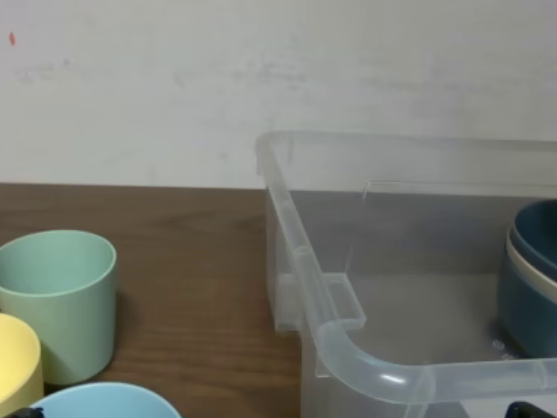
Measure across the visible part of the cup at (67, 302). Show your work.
Physical size: about 10.2 cm
Edge pixels: (36, 233), (98, 371)
Apparent size = sqrt((98 - 36)^2 + (371 - 233)^2) = 151 px
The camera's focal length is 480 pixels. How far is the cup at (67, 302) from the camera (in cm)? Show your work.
Distance = focal length * physical size / apparent size = 480 * 10.2 / 151 = 32.4 cm
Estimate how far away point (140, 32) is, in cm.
50.0
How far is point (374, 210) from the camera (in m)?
0.405
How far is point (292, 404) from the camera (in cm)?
31.7
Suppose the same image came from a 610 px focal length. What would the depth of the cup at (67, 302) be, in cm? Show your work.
Distance = focal length * physical size / apparent size = 610 * 10.2 / 151 = 41.2 cm
